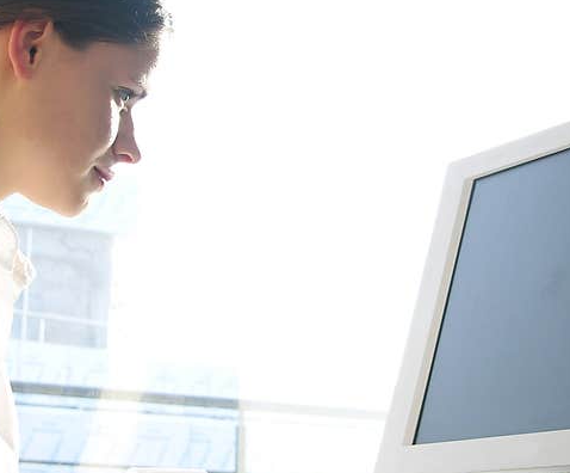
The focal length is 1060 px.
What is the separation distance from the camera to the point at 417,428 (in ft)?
2.94

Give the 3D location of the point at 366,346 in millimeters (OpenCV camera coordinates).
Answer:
(233, 314, 3016)

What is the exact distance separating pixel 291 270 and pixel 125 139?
2003 millimetres

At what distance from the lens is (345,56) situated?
3.11 meters

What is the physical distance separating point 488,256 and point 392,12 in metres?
2.34

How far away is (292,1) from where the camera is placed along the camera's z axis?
3038 mm

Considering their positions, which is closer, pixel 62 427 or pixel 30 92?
pixel 30 92

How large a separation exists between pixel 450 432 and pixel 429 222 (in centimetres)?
237

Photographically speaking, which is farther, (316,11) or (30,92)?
(316,11)

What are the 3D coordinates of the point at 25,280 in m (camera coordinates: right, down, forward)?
(-0.24, 0.04, 1.00)

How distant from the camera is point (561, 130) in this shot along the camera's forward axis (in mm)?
914

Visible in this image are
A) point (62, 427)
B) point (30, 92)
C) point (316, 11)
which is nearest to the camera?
point (30, 92)

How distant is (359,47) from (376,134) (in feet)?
0.84

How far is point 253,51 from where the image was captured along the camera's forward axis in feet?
9.84

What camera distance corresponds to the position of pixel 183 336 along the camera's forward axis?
2.79 m

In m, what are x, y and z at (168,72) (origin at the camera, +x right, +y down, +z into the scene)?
(-0.31, -0.44, 2.90)

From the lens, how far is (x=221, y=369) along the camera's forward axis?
283cm

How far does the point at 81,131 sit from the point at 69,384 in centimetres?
182

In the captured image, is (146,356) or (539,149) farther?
(146,356)

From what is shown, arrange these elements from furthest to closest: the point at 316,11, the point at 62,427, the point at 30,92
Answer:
the point at 316,11 → the point at 62,427 → the point at 30,92

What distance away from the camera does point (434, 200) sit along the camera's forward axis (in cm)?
319

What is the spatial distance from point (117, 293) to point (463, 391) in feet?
6.44

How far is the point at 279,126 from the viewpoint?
2997 mm
